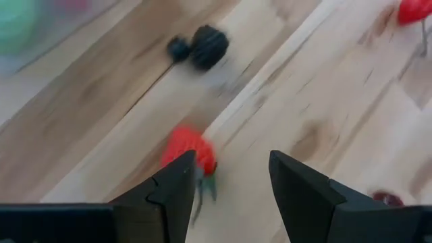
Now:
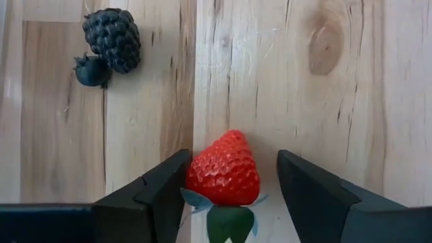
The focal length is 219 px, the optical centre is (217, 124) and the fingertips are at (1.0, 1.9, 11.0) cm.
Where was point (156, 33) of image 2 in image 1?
[229, 61]
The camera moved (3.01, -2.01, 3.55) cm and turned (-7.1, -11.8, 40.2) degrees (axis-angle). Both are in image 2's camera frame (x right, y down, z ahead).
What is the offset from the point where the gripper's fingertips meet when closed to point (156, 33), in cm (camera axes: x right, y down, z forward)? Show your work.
Match in image 1: (229, 61)
Lens distortion: small
Corrected for the turn = (229, 61) rotated by (7.1, 11.8, -40.2) degrees = (217, 24)
Shift in x = 217 - 156 = 61 px
Pixels from centre = 217 - 217 = 0 px
Depth = (focal length × move right - pixels from centre × move ahead) / shift = (219 × 3.01 - 0 × 3.55) / 61 = (659.19 - 0) / 61 = 659.19 / 61 = 10.8 cm
Right of the camera = (x - centre x) × depth / focal length = (156 - 217) × 10.8 / 219 = -3.0 cm
Down from the camera = (y - centre y) × depth / focal length = (33 - 124) × 10.8 / 219 = -4.5 cm
Offset = (right, down, depth) - fingertips = (-3.0, -4.5, 10.8) - (1.0, 1.9, 11.0) = (-4.0, -6.4, -0.2) cm
Between the fingers? no
